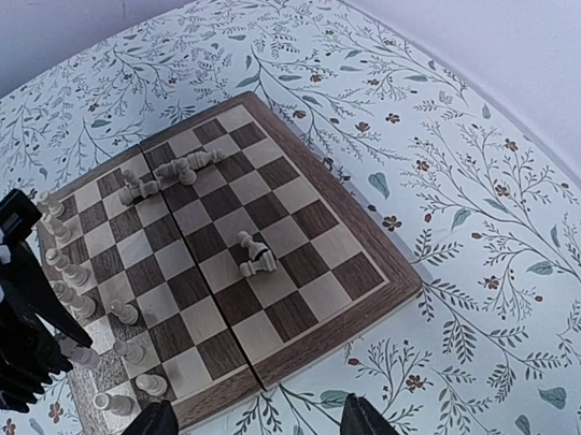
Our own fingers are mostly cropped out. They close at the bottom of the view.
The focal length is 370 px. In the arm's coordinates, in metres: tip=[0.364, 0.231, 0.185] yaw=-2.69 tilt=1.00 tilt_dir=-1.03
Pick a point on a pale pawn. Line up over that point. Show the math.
Pale pawn: pixel (75, 275)
Spot straight below the gripper: (288, 427)
Error right in the image ≈ -0.177 m
Error up in the image ≈ 0.121 m
Image right, in the arm's axes = (cos(yaw), sin(yaw)) = (cos(-2.69), sin(-2.69)) = (-0.900, -0.436)
Image up, in the arm's axes = (-sin(yaw), cos(yaw)) = (0.436, -0.900)
Move = error right · image right + error up · image up = -0.177 · (-0.900, -0.436) + 0.121 · (0.436, -0.900) = (0.212, -0.032) m
New position = tip + move = (0.364, 0.231) + (0.212, -0.032) = (0.576, 0.199) m
Length of the move = √(0.212² + (-0.032)²) = 0.214 m
Already lined up (within 0.02 m)? 0.214 ≥ 0.02, so no
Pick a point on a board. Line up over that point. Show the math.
Board: pixel (165, 254)
Spot straight below the gripper: (288, 427)
Error right in the image ≈ -0.096 m
Error up in the image ≈ 0.141 m
Image right, in the arm's axes = (cos(yaw), sin(yaw)) = (cos(-2.69), sin(-2.69)) = (-0.900, -0.436)
Image up, in the arm's axes = (-sin(yaw), cos(yaw)) = (0.436, -0.900)
Move = error right · image right + error up · image up = -0.096 · (-0.900, -0.436) + 0.141 · (0.436, -0.900) = (0.148, -0.085) m
New position = tip + move = (0.364, 0.231) + (0.148, -0.085) = (0.512, 0.146) m
Length of the move = √(0.148² + (-0.085)²) = 0.171 m
Already lined up (within 0.02 m)? 0.171 ≥ 0.02, so no
